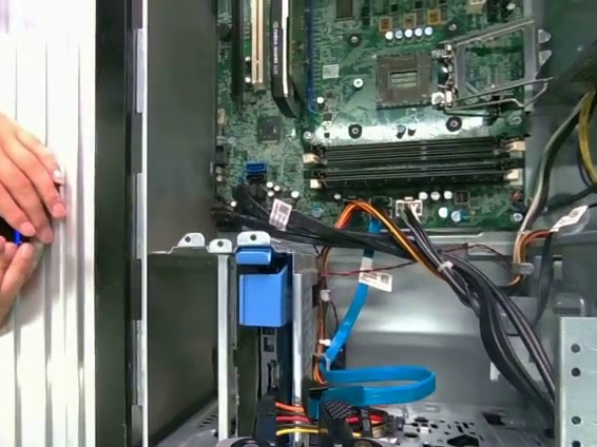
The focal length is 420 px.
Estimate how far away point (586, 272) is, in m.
0.22
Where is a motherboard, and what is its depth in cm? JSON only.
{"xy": [391, 104], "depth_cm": 33.3}
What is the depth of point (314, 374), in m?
0.27
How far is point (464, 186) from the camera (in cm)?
31.9
